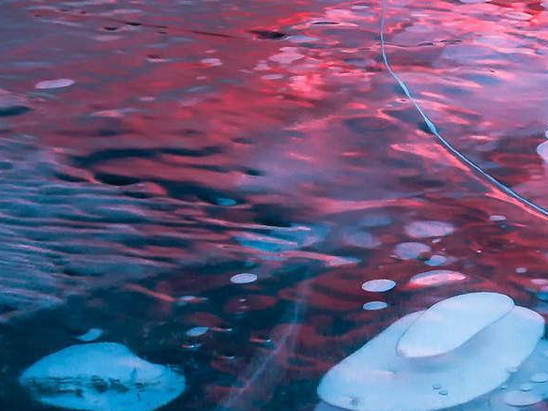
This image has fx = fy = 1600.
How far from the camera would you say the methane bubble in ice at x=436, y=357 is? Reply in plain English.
The camera depth at the methane bubble in ice at x=436, y=357 is 2.56 metres.

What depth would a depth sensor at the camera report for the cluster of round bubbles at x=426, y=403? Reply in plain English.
The picture puts the cluster of round bubbles at x=426, y=403 at a depth of 2.46 metres.

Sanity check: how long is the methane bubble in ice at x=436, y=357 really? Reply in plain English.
The object referred to as the methane bubble in ice at x=436, y=357 is roughly 0.37 metres long.

